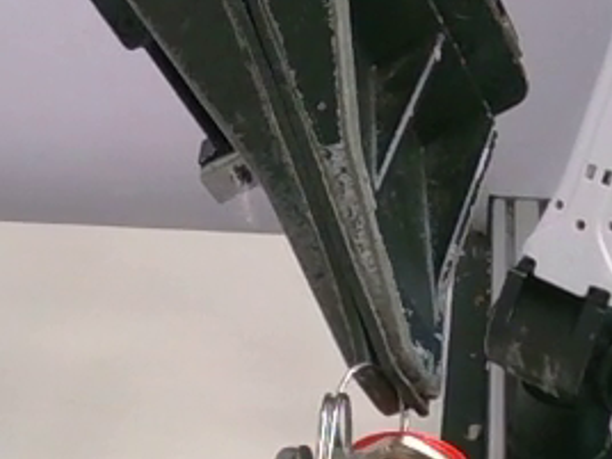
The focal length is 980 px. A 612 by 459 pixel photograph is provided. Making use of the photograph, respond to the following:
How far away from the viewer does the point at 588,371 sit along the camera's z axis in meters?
0.556

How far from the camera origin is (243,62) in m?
0.170

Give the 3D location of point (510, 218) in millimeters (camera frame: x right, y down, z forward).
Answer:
(185, -9, 890)

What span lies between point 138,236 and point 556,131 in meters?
0.383

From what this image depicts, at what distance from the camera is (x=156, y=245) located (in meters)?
0.888

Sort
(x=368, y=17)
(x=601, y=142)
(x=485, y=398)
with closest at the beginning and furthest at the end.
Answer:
(x=368, y=17) → (x=601, y=142) → (x=485, y=398)

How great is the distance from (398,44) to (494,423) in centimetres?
51.1

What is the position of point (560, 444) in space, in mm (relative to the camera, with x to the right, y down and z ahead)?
(163, 137, 610)

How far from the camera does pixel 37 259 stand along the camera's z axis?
879mm

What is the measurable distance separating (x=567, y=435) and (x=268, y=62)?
49.3 cm

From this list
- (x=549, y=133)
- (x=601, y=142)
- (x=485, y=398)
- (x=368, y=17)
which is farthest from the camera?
(x=549, y=133)

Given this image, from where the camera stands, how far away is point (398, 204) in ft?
0.580

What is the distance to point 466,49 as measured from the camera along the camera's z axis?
0.207 meters

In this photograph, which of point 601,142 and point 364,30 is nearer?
point 364,30

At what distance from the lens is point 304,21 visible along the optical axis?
0.168 m

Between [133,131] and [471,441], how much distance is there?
0.446 metres

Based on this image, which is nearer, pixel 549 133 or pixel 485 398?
pixel 485 398

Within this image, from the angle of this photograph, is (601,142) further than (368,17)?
Yes

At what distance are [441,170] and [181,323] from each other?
0.610 m

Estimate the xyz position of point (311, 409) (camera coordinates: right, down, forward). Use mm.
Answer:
(5, 132, 703)

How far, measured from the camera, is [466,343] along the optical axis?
761 millimetres

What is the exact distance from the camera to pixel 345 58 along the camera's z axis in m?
0.170

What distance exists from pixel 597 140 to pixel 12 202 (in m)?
0.641
